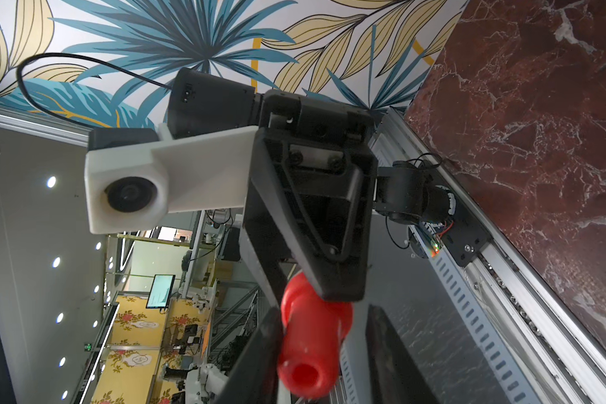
1. Please estimate the fingertips' distance from the handle at (309, 346).
1.9 cm
